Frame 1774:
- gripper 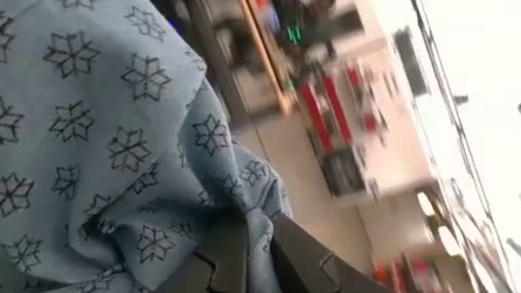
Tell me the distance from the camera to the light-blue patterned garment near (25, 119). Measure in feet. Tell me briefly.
Depth: 0.3 ft.

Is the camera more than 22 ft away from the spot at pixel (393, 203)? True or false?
false

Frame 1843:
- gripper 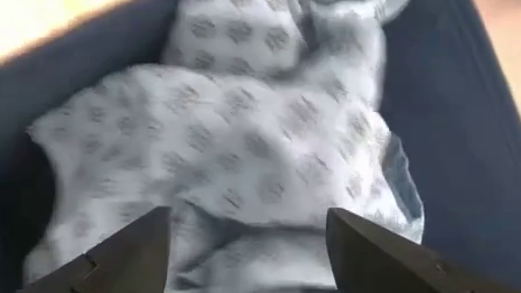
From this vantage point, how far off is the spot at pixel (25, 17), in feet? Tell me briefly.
Around 0.7 ft.

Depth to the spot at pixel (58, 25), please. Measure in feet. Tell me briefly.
0.7 ft, roughly.

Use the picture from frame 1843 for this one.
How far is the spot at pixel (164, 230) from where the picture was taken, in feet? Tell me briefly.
Roughly 0.3 ft.

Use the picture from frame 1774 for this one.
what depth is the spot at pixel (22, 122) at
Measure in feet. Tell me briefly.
Around 0.3 ft.

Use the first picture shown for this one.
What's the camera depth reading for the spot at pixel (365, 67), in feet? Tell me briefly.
Somewhere near 10.5 ft.

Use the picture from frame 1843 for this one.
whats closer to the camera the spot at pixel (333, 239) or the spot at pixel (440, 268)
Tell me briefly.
The spot at pixel (440, 268).

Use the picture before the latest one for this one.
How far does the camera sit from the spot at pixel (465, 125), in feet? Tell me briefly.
Maybe 10.9 ft.

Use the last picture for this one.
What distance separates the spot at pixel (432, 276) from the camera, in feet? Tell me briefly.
About 0.2 ft.

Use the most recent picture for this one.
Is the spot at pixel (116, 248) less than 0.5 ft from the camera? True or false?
true

